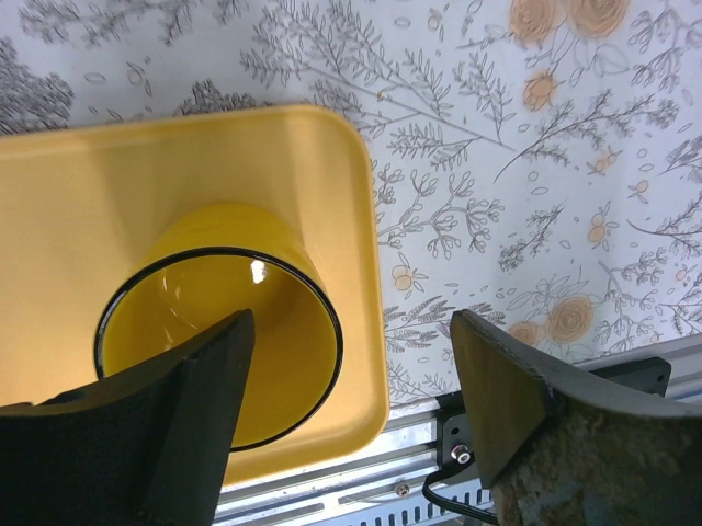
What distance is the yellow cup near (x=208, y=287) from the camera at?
About 23.3 cm
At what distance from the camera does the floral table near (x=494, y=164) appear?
About 25.2 cm
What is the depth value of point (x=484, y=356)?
About 11.5 cm
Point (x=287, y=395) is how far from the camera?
About 18.7 cm
